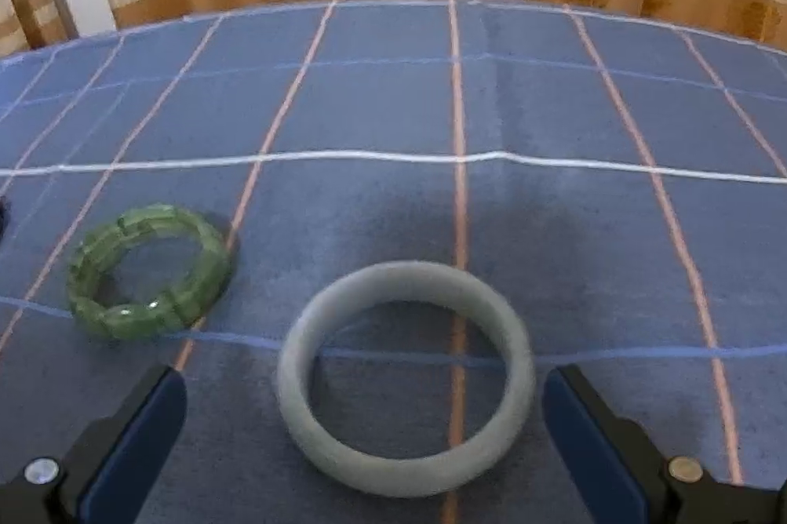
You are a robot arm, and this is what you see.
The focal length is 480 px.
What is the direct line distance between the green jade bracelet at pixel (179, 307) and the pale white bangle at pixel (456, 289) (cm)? 9.2
